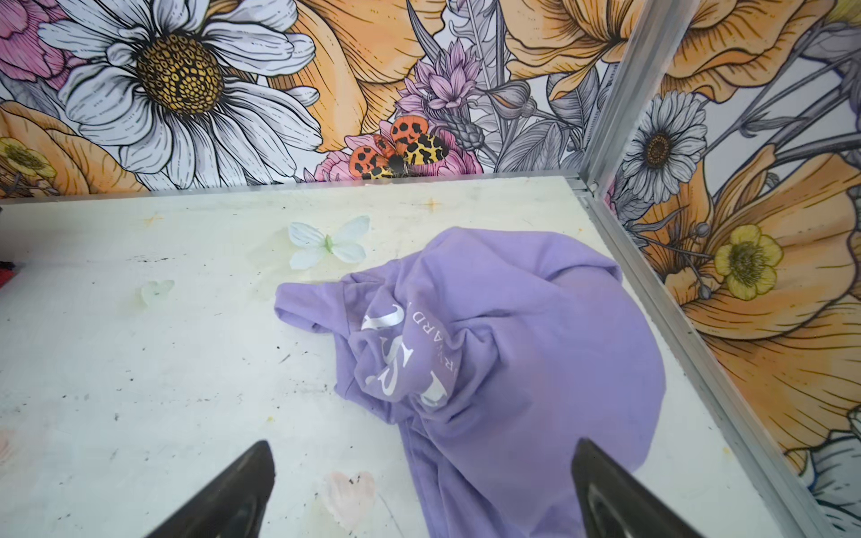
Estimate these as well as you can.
### Along the gripper's pointing direction, how far is the fingertip plane from the lavender cloth located at [494, 342]?
[A] 10.5 cm
[B] 21.7 cm
A

### how far is the lavender cloth located at [494, 342] off the gripper centerline, left or right?
[A] 5.2 cm right
[B] 5.2 cm left
A

